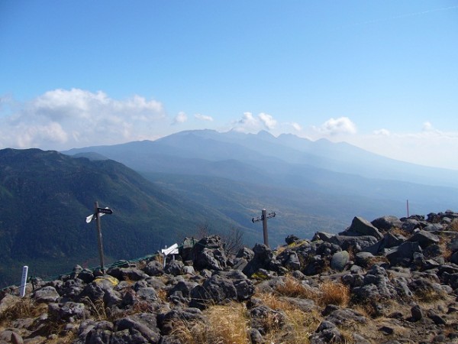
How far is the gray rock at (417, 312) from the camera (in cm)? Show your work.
Endpoints: (415, 304), (415, 321)
Physical size ≈ 32.9 cm
Size in pixels = 321 - 304 = 17 px
Focal length ≈ 350 px
Distance from the camera = focal length · physical size / size in pixels = 350 · 32.9 / 17 = 677.4 cm
